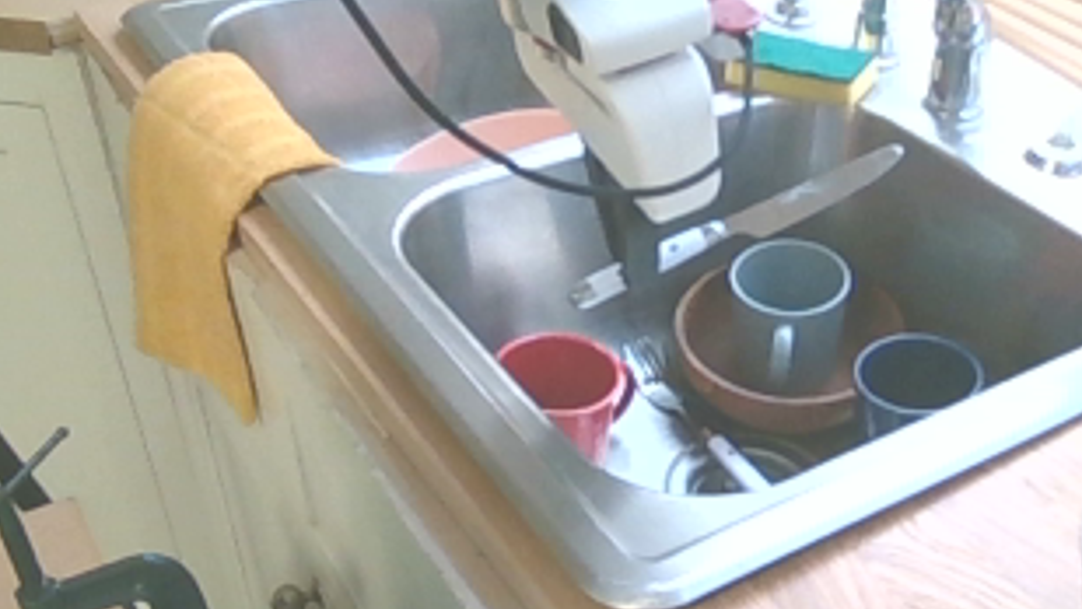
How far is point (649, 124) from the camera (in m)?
0.635
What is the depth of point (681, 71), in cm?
63.7
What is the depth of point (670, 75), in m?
0.636
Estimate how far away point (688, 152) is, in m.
0.648
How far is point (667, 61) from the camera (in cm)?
63.9
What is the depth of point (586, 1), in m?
0.630
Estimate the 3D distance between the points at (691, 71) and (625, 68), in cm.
3.3
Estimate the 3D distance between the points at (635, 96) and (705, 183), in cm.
5.7
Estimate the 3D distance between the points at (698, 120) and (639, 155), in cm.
3.3
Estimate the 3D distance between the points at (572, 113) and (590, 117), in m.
0.033
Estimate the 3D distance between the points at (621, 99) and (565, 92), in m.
0.111
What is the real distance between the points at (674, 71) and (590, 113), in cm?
7.8
